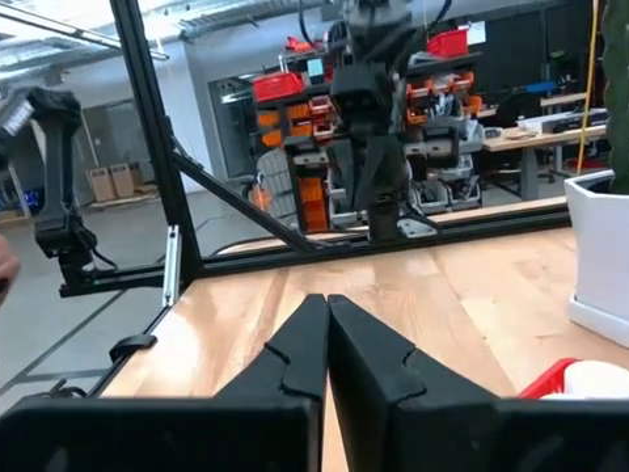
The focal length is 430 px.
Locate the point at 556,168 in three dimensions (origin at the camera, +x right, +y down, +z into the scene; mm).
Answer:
(1591, -446, 2916)

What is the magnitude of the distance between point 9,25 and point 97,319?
3.20m

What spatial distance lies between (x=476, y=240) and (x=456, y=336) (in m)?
0.30

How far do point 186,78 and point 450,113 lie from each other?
11.699 ft

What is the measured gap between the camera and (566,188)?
44.1cm

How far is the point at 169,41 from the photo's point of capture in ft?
15.15

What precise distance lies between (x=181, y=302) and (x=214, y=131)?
4.46m

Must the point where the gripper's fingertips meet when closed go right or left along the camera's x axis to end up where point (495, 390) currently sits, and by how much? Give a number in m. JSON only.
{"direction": "right", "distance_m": 0.154}

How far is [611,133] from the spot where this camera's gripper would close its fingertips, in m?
0.40

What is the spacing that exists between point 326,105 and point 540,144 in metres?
1.05

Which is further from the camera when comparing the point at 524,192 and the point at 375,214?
the point at 524,192

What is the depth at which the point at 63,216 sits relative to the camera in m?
0.75

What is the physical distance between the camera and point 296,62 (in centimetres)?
251.1

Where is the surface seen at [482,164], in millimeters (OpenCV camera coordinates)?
(840, -359, 2195)

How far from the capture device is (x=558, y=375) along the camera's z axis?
302 millimetres

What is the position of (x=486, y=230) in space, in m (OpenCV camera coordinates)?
(0.283, -0.010, 0.723)

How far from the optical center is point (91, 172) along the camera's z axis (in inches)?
184.37

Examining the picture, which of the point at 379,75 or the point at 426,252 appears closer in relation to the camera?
the point at 379,75

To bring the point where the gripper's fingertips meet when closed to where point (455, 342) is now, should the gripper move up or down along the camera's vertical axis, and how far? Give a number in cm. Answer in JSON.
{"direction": "down", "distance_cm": 9.2}

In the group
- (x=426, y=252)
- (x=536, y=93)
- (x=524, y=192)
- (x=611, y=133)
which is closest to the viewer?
(x=611, y=133)

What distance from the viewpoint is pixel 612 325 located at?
1.346 feet

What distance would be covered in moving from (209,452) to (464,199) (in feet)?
7.61

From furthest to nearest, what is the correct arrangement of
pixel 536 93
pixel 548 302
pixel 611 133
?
pixel 536 93 > pixel 548 302 > pixel 611 133

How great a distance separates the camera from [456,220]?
2.506 feet

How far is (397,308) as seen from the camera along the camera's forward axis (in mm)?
542

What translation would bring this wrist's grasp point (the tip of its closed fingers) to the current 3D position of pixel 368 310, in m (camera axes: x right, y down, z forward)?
(0.067, 0.077, 0.444)

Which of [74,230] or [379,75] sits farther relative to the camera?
[74,230]
